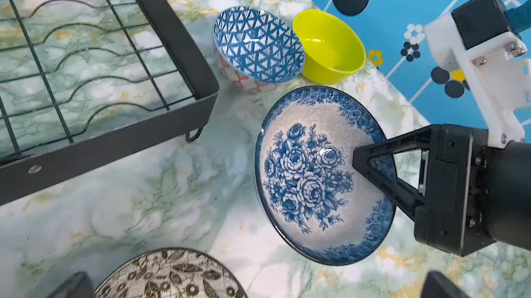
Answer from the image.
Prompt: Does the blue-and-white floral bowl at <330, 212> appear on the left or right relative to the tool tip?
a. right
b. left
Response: a

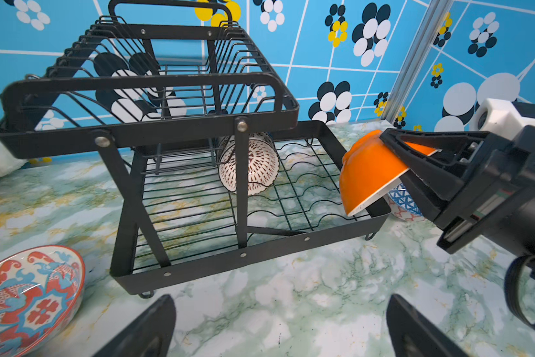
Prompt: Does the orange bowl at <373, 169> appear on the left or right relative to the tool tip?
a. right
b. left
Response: a

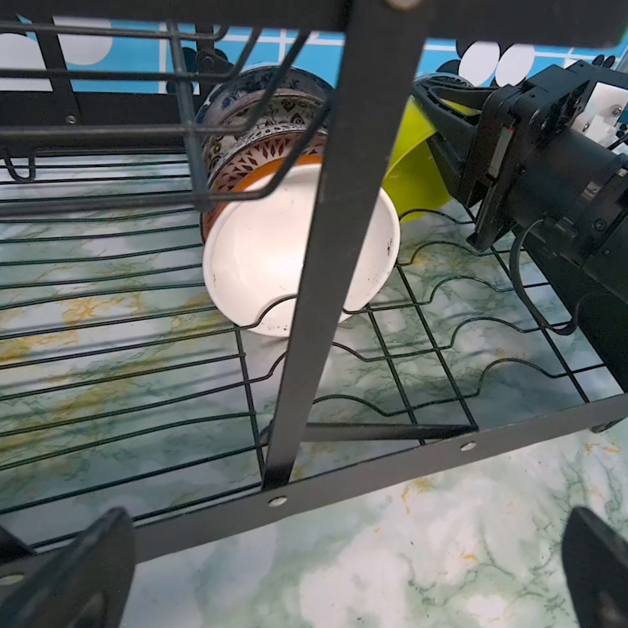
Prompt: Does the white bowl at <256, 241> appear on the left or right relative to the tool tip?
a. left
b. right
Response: a

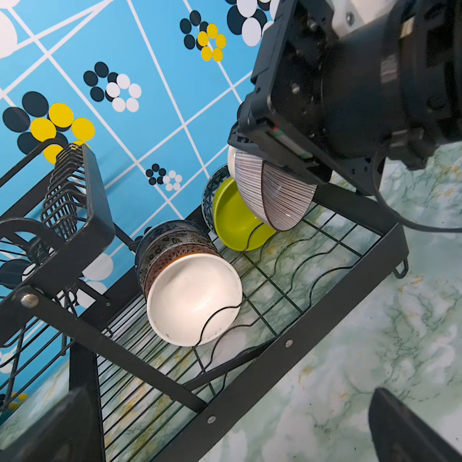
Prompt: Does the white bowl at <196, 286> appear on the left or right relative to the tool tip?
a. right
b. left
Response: b

